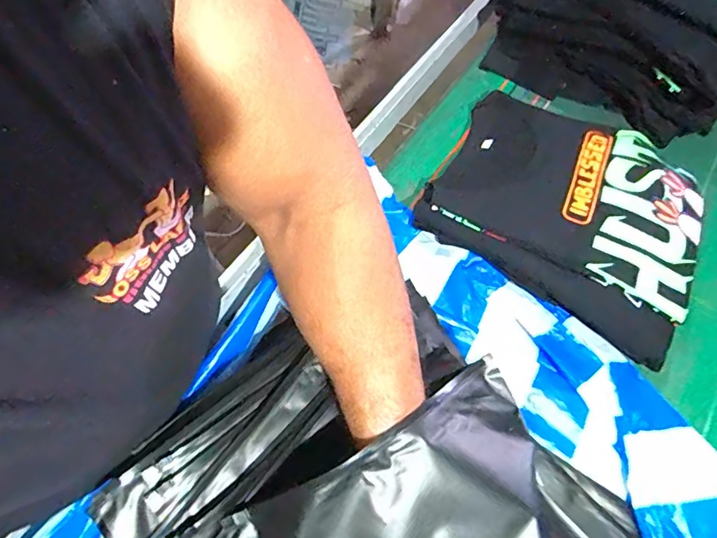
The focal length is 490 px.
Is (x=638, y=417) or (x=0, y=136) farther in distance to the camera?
(x=638, y=417)

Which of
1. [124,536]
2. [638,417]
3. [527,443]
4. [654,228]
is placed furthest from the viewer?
[654,228]

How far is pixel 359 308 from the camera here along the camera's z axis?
341 mm

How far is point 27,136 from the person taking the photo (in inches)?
6.43

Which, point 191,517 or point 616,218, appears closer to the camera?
point 191,517

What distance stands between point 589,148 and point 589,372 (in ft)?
0.841

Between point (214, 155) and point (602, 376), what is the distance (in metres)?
0.421

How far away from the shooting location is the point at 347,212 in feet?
1.067

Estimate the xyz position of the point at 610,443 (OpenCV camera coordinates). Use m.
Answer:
(0.231, 0.159, 0.468)

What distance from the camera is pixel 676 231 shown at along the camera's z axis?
0.536m

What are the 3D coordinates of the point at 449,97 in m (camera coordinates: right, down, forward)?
(0.122, -0.231, 0.655)

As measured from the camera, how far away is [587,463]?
465 mm

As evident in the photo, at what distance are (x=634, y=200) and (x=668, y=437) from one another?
0.239 m

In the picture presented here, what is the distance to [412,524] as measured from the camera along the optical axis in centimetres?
35.5

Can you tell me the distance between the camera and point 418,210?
0.534 m

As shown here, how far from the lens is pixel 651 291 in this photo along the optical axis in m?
0.498

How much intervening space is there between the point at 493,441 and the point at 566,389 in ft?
0.434

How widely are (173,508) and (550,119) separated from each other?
574 millimetres

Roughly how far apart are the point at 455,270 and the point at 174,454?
32.4 cm

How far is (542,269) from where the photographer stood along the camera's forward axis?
1.639 feet

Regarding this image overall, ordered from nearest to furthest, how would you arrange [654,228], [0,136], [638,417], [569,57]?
[0,136] < [638,417] < [654,228] < [569,57]

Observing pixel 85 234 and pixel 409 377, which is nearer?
pixel 85 234

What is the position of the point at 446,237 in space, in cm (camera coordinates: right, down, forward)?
(9.5, -3.5, 53.7)
